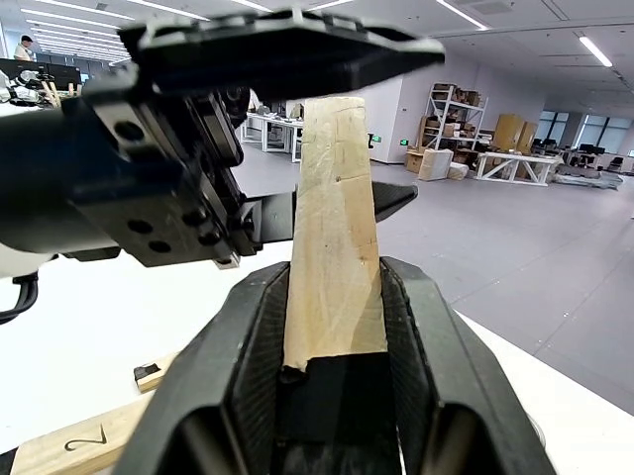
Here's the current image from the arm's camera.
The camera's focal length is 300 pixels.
1. From where this photo was taken, how far away is the crossbar at (337, 228)? Roughly is fine. Spell it out.
Ten centimetres.
2. Tell me the distance from the camera to the spot at pixel (157, 213). Roughly is fine. Spell it out.
Ten centimetres.
3. Please determine whether the spot at pixel (408, 317) is closer to the camera than the spot at pixel (374, 247). Answer yes or no.
Yes.
4. Give an estimate of the distance between the spot at pixel (307, 222) and the crossbar at (337, 228). Roughly is fine. Spell it out.
One centimetre.
5. How far is the spot at pixel (128, 153) from where the picture was taken? Roughly is fine. Spell it out.
Ten centimetres.
6. How far from the spot at pixel (374, 247) is the spot at pixel (408, 317)? Roughly is fine. Spell it out.
Four centimetres.
7. Quick one: depth of the spot at pixel (585, 398)? Roughly is fine. Spell it out.
Thirty-four centimetres.
